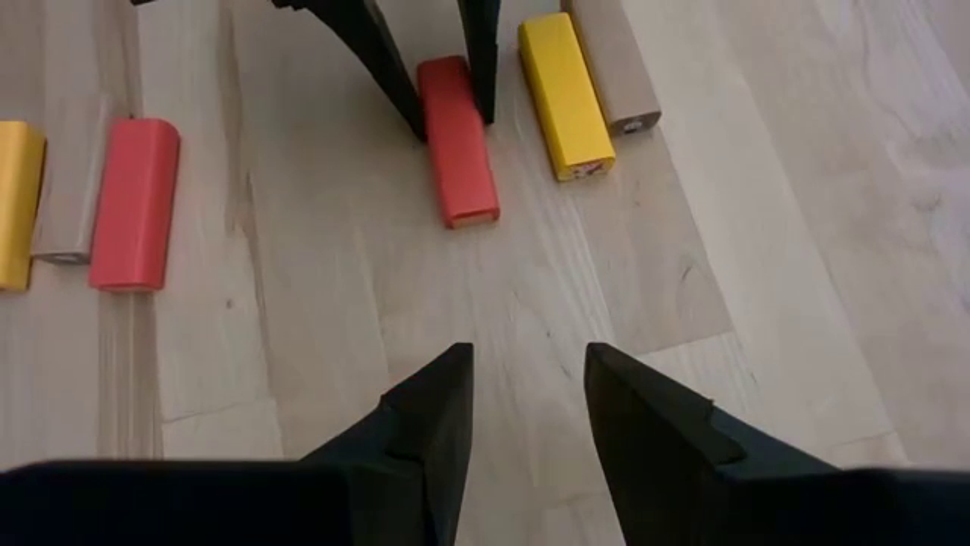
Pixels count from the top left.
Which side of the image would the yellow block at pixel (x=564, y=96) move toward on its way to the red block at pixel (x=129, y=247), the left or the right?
Left.
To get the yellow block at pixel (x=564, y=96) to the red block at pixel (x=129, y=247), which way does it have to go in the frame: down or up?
Down.
